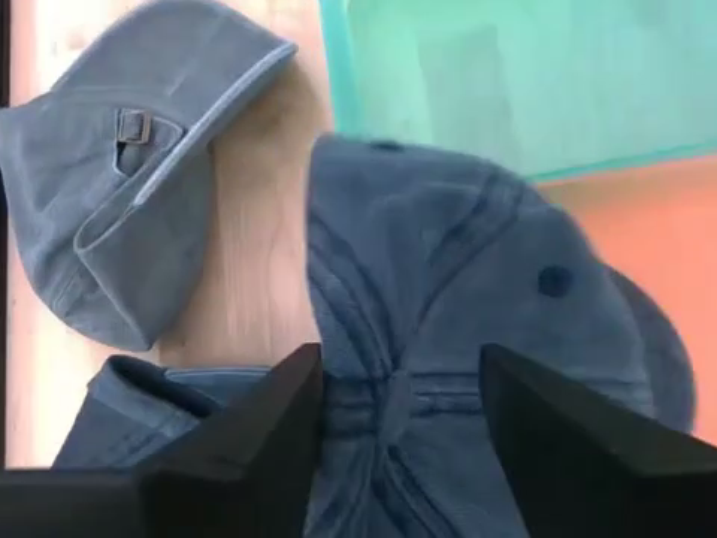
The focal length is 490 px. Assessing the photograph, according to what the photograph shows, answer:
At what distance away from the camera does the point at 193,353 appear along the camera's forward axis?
0.974 ft

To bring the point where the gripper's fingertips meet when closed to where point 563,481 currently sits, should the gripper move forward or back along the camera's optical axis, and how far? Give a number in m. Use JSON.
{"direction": "back", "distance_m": 0.038}

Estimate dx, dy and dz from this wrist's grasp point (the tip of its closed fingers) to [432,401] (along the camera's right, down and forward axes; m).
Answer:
(0.009, 0.010, 0.002)

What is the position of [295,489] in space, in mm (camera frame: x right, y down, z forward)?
(-11, 36, 79)

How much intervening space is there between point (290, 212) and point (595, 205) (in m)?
0.178

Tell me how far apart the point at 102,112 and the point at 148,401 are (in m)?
0.197

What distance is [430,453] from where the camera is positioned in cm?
10.9

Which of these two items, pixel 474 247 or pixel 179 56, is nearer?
pixel 474 247

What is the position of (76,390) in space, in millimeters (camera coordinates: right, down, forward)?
(-181, 78, 305)

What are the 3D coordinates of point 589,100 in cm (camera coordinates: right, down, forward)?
(13.5, -9.8, 28.4)

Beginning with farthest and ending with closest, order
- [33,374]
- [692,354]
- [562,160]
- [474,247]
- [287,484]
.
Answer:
[33,374]
[562,160]
[692,354]
[474,247]
[287,484]

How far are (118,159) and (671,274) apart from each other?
33.4cm

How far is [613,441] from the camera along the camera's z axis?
0.205 feet

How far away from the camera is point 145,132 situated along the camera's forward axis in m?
0.314

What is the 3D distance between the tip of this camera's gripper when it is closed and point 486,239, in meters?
0.037

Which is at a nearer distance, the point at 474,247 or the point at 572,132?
the point at 474,247

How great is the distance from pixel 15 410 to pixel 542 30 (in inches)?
16.26

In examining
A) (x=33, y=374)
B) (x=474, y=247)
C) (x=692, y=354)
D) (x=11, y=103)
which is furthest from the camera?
(x=11, y=103)

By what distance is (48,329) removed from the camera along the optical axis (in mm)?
316

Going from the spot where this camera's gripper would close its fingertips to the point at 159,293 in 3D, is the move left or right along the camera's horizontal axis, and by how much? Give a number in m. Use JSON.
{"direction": "left", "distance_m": 0.115}

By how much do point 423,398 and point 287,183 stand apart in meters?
0.222

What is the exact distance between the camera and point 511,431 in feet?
0.291

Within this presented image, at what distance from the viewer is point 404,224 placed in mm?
117

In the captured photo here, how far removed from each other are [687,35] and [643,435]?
30.9cm

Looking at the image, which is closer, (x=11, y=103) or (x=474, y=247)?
(x=474, y=247)

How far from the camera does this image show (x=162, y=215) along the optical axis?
246 mm

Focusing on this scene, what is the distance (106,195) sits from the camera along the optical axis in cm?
29.1
